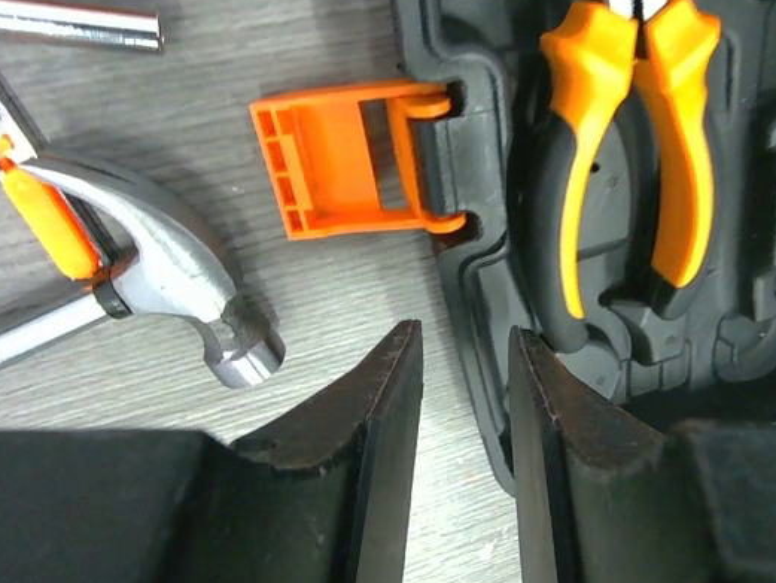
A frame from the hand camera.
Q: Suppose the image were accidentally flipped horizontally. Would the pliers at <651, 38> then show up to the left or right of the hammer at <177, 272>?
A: left
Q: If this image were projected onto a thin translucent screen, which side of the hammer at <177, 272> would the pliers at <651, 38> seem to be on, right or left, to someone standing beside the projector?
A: right
